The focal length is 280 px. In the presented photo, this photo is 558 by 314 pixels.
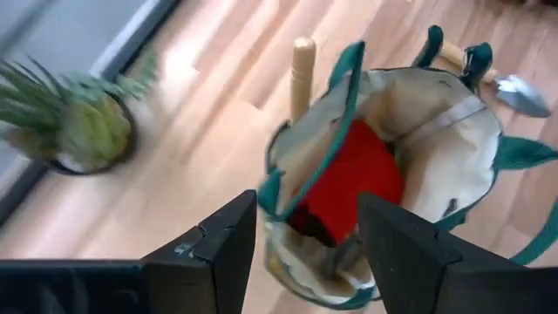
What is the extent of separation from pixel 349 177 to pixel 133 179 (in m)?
0.257

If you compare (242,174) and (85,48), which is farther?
(85,48)

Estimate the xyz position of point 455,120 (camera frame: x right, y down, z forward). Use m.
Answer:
(0.141, -0.031, 0.227)

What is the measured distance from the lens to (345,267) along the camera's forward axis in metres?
0.219

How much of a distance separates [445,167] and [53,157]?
0.379m

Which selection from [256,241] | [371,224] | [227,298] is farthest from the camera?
[256,241]

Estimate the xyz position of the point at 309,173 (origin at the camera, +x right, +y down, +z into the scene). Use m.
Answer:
(0.023, 0.011, 0.228)

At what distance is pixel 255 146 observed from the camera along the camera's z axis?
0.353 meters

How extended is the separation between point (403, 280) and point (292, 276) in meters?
0.136

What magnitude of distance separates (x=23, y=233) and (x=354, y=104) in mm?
398

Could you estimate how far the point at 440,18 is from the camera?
38.6 centimetres

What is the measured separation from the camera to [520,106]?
1.158 feet

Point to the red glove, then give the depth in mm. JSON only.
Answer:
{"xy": [353, 178], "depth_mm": 266}

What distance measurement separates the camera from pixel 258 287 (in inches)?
12.42

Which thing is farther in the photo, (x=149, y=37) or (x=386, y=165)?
(x=149, y=37)

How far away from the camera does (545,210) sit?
32.8 centimetres

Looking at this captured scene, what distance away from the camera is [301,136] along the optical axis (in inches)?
8.58

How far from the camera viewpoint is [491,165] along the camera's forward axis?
0.632 ft
